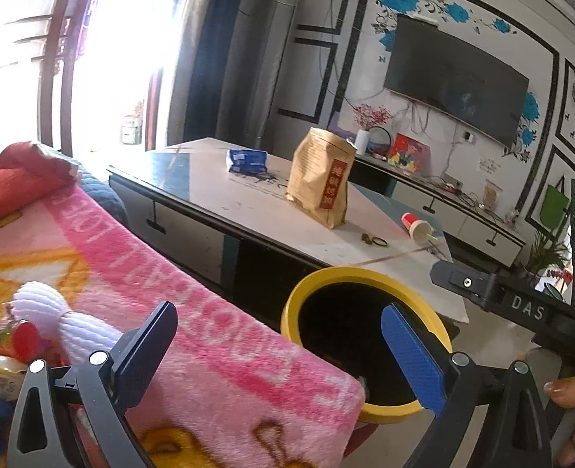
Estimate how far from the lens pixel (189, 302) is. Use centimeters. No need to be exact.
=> 23
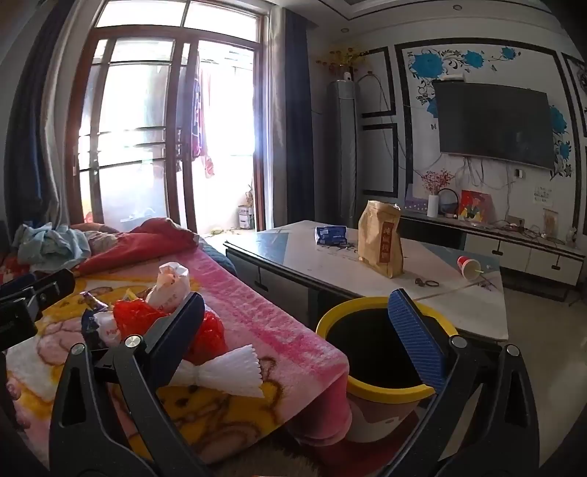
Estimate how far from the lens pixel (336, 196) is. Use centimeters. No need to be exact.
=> 234
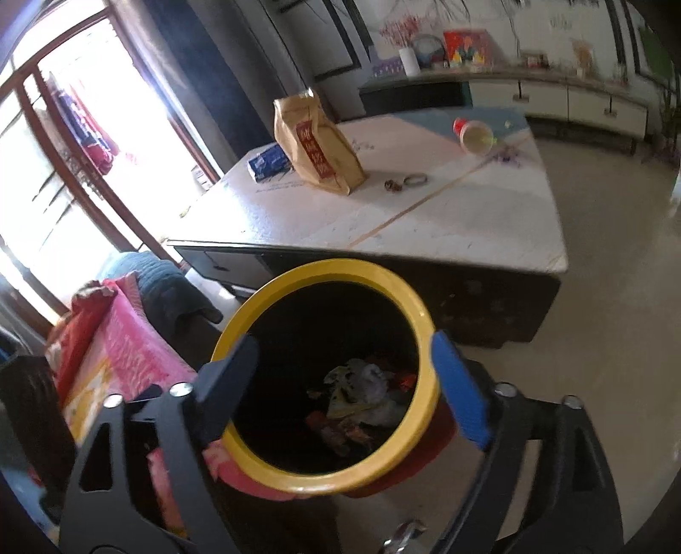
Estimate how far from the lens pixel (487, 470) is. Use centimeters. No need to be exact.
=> 4
